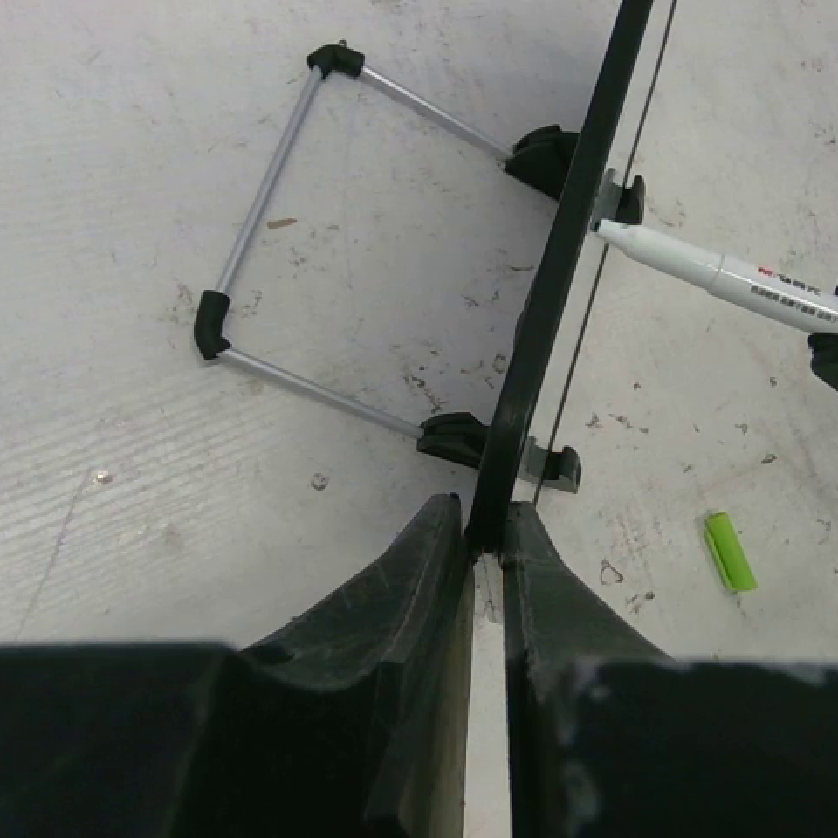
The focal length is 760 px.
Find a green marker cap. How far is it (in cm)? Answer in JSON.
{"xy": [727, 552], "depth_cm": 38.2}
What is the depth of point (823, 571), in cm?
42.0
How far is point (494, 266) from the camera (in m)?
0.36
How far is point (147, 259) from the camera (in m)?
0.29
